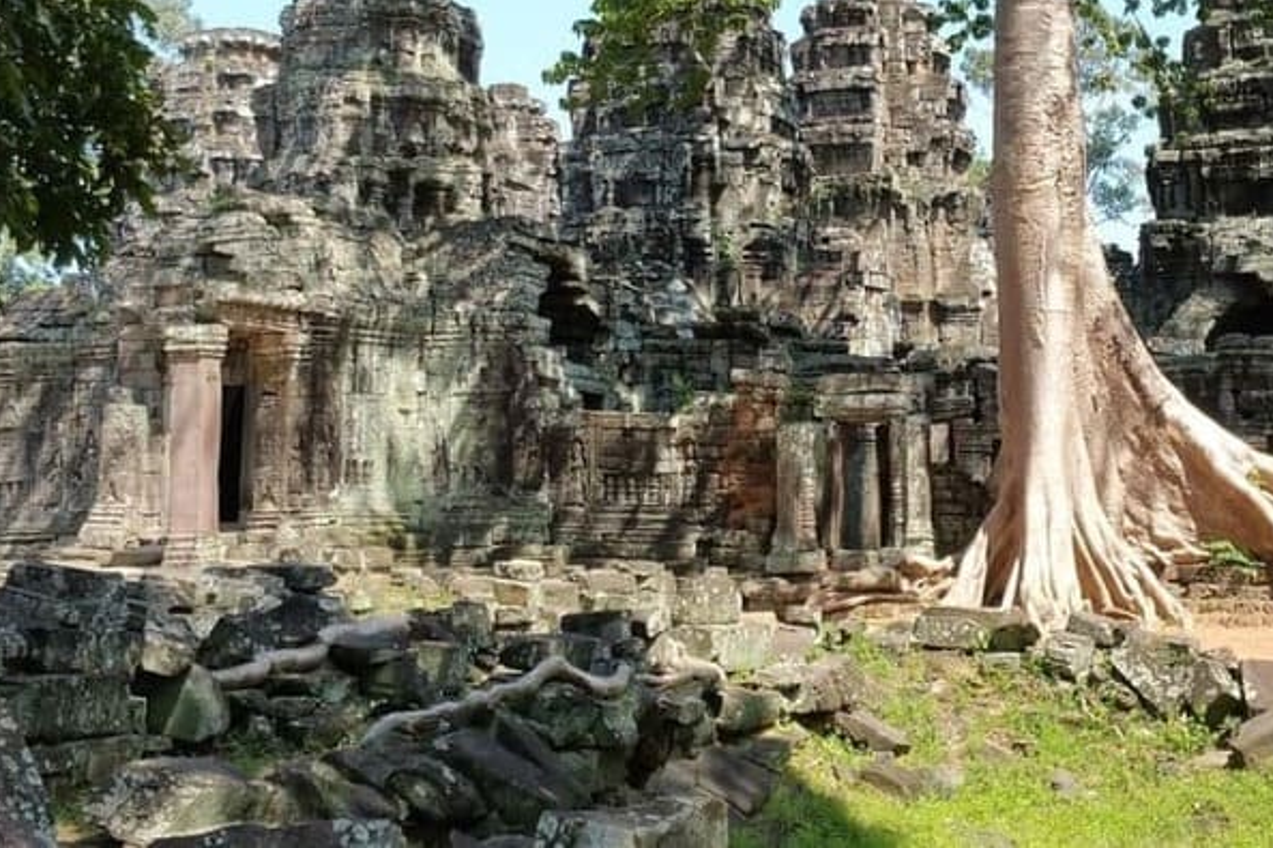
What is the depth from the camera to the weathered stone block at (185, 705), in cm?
646.1
